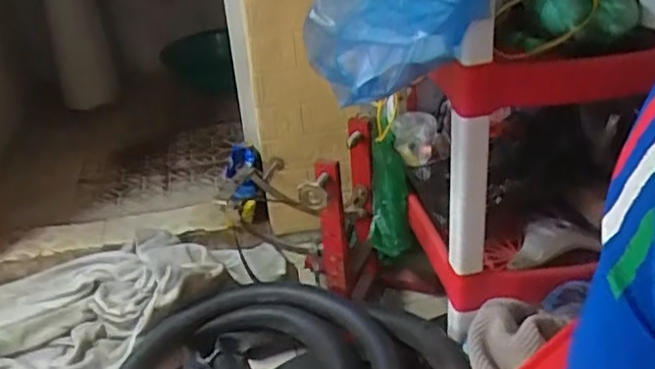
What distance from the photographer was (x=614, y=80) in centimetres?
92.6

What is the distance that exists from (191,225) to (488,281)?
707 millimetres

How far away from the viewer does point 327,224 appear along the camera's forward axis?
1.204 metres

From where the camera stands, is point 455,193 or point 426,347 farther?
point 426,347

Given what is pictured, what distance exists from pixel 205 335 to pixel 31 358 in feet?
1.088

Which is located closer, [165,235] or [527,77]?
[527,77]

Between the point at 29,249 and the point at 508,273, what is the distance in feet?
3.301

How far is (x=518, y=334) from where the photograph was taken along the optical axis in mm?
923

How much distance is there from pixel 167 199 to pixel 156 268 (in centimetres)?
25.1

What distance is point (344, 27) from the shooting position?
2.768 ft

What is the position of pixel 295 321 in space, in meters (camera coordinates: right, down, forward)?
(-0.057, 0.243, 1.244)

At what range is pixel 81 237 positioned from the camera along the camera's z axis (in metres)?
1.520

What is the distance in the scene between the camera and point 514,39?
1038 millimetres

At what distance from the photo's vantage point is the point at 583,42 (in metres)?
0.919

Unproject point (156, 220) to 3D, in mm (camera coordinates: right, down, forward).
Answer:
(-382, 80, 1566)

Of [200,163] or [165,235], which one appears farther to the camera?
[200,163]

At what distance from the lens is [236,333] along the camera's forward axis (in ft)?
4.065

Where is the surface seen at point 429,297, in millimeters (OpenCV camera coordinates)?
(203, 225, 1392)

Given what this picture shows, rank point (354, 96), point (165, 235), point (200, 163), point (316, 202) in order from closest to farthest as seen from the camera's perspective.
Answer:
point (354, 96) < point (316, 202) < point (165, 235) < point (200, 163)

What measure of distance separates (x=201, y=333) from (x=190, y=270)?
0.115 metres

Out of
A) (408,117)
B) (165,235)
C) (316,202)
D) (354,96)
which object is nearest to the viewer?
(354,96)

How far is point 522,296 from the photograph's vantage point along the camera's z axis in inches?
42.90

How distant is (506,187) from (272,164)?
0.455 meters
